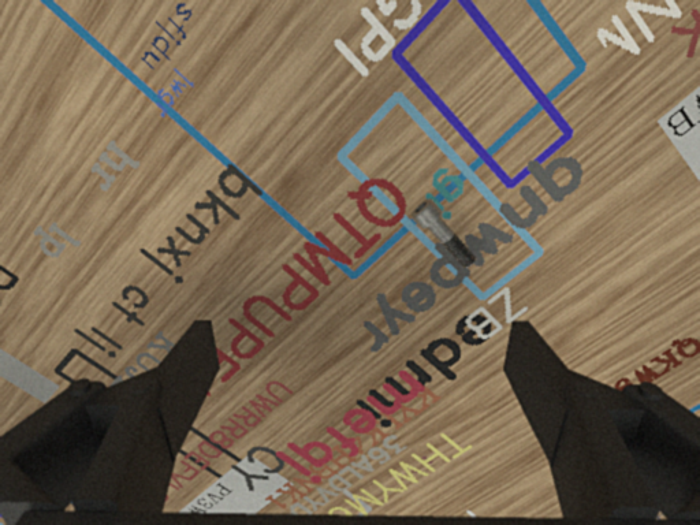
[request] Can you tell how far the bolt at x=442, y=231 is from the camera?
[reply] approximately 18.6cm
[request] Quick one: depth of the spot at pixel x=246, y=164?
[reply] approximately 18.7cm
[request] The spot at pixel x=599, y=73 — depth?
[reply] approximately 16.8cm
